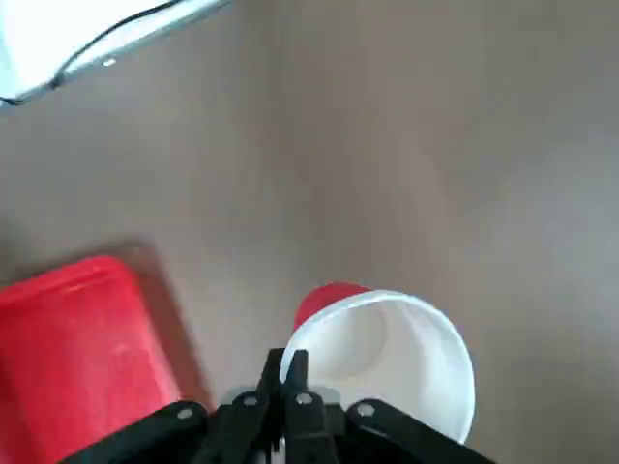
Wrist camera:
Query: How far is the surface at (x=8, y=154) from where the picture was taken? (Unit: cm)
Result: Maybe 42.5 cm.
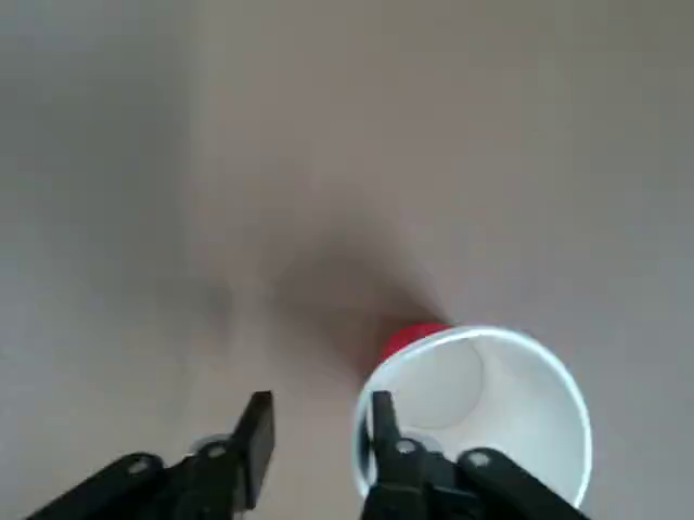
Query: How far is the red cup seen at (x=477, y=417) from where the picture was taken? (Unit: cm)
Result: Maybe 20.1 cm.
